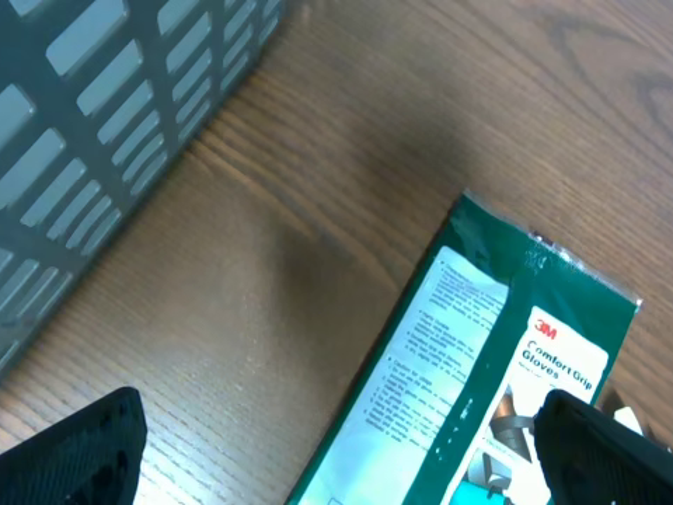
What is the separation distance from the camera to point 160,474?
242 millimetres

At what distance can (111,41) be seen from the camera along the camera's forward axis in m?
0.127

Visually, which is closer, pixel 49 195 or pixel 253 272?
pixel 49 195

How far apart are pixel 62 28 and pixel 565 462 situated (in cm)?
14.4

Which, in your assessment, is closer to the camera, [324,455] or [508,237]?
[324,455]

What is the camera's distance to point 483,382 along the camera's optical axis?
0.267 m

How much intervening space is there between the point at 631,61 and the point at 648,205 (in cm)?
12.2

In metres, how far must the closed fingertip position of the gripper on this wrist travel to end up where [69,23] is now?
0.110

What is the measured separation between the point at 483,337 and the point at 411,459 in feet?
0.270

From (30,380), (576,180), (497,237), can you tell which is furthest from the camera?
(576,180)

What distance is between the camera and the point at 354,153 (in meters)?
0.302

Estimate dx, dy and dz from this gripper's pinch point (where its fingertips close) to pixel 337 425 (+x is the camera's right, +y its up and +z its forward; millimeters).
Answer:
(1, -62, 157)

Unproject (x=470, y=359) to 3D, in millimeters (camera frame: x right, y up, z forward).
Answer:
(79, -64, 269)

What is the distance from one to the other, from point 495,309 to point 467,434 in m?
0.076

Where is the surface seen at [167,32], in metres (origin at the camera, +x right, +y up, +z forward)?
(-0.056, 0.073, 0.150)

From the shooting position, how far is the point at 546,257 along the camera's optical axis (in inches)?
11.89

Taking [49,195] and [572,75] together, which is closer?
[49,195]

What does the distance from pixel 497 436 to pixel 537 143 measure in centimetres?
20.4

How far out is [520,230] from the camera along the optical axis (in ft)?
1.007

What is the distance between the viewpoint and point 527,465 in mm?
261

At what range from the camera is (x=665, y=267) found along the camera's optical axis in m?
0.323

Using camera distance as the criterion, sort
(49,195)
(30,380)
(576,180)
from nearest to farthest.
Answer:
(49,195) < (30,380) < (576,180)

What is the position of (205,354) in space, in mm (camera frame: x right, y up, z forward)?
(-75, -58, 259)

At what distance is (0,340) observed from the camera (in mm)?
183

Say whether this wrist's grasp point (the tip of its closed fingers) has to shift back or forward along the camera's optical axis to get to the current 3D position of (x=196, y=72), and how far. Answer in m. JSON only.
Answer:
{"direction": "forward", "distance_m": 0.097}

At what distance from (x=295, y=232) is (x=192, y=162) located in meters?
0.077

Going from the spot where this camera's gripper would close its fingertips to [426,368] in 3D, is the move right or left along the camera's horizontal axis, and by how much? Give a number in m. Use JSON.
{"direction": "right", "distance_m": 0.053}
